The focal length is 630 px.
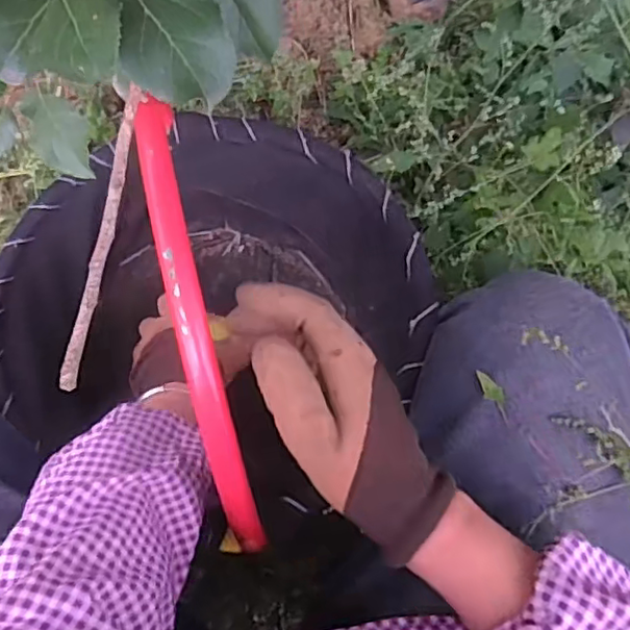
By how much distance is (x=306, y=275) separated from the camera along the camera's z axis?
74.3 cm

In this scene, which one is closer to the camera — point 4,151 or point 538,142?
point 4,151

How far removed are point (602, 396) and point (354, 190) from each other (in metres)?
0.260

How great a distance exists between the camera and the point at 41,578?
314mm

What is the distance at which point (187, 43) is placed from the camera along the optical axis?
8.60 inches

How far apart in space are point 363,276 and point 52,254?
1.001ft

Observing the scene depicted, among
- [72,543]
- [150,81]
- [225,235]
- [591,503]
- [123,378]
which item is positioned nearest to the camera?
[150,81]

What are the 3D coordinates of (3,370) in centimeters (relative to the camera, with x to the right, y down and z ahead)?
(-26.7, 4.8, 52.1)

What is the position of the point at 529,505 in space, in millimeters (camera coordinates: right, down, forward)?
(140, 123, 458)

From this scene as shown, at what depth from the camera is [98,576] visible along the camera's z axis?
333 millimetres

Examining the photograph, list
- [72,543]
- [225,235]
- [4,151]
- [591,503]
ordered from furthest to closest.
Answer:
1. [225,235]
2. [4,151]
3. [591,503]
4. [72,543]

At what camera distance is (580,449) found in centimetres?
45.7

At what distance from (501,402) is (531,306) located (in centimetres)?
8.0

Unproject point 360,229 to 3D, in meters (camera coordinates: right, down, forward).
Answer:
(0.043, -0.083, 0.603)

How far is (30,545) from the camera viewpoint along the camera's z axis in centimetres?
33.9

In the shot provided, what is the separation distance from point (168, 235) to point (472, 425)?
26.4 cm

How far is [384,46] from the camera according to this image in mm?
825

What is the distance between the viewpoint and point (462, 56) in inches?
31.99

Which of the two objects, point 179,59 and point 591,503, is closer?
point 179,59

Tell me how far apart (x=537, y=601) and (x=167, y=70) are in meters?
0.307

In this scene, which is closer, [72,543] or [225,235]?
[72,543]

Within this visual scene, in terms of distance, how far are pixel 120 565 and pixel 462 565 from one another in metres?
0.185

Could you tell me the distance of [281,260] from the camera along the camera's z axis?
745 millimetres
